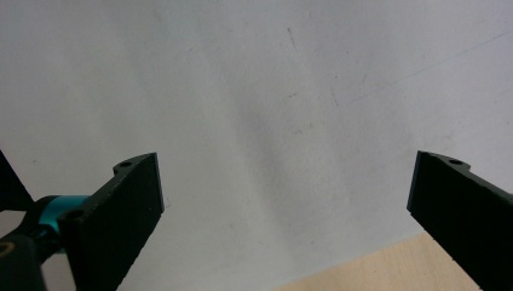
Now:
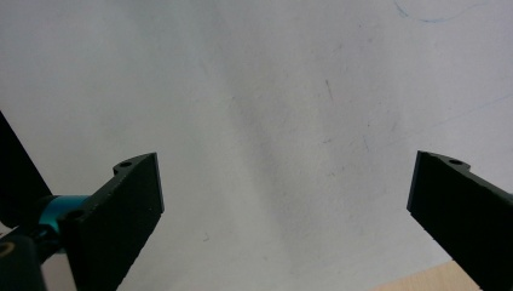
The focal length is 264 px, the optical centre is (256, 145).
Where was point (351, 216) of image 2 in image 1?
[322, 178]
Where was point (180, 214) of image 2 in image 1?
hidden
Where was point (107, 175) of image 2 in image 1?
[61, 135]
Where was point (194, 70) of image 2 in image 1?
[148, 20]
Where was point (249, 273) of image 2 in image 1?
[215, 243]
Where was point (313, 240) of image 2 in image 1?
[282, 206]
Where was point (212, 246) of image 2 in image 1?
[174, 213]
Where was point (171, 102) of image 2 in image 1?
[125, 55]
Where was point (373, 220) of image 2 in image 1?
[346, 182]
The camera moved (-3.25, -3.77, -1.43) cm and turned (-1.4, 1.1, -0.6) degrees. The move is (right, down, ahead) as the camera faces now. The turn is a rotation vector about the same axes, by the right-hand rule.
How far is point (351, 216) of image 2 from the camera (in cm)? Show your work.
Same point in image 1: (322, 178)
Lens distortion: small
Without the rotation = (322, 178) rotated by (1.4, -1.1, 0.6) degrees = (316, 172)
Shift in y = 172 - 216 = -44 px
Pixels from centre = 172 - 145 = 27 px
Depth = (focal length · move down - pixels from centre · move ahead) / shift = (264 · (-3.77) - 27 · (-1.43)) / (-44) = (-995.28 - (-38.61)) / (-44) = -956.67 / (-44) = 21.7 cm
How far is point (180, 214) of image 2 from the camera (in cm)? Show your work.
Same point in image 1: hidden, so can't triangulate
Estimated depth ≈ 21.7 cm
